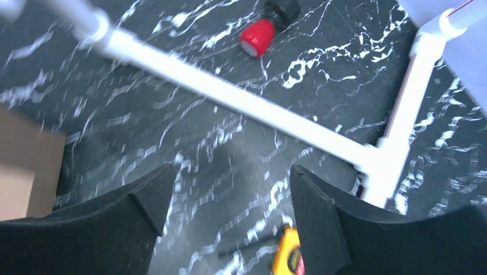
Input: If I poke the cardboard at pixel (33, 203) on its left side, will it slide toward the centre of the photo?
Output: Yes.
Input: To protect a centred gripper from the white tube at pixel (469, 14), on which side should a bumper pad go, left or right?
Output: Right.
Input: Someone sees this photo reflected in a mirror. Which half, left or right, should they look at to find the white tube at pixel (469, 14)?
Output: Left.
